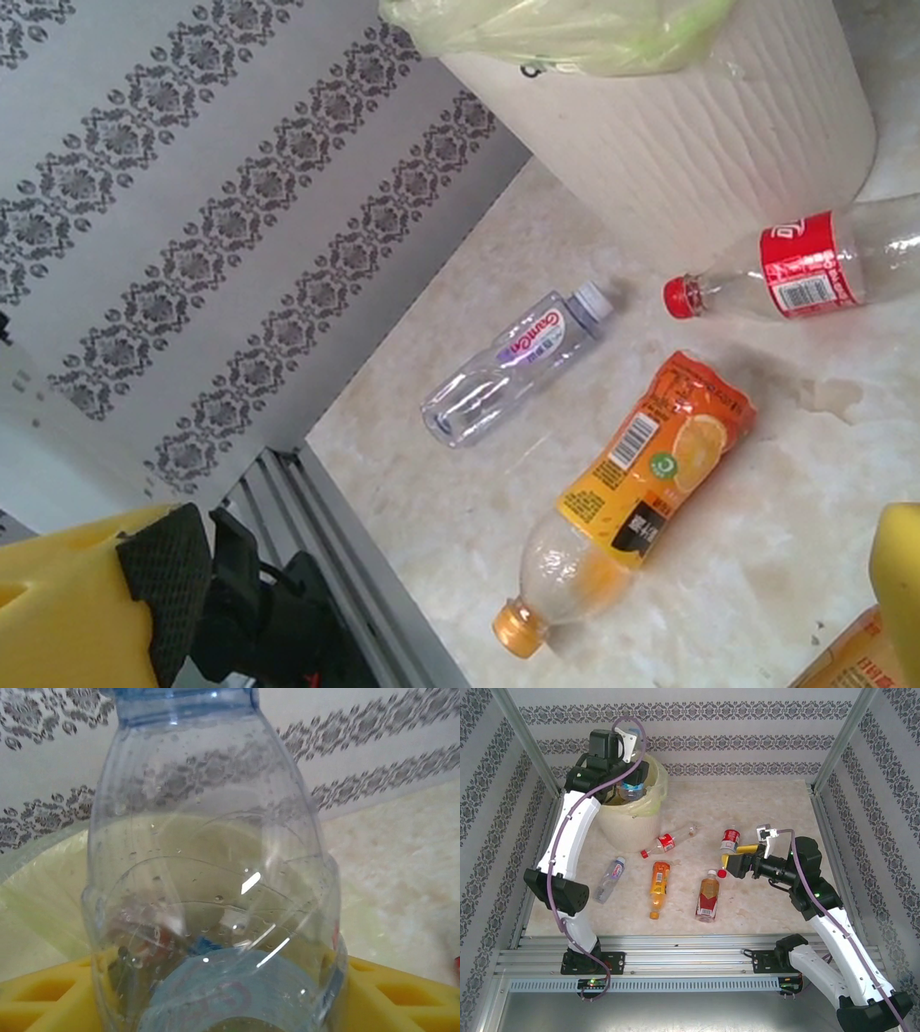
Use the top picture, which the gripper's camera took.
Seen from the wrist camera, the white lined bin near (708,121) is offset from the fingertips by 10.7 cm right.
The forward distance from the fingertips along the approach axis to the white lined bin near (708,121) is 34.7 cm.
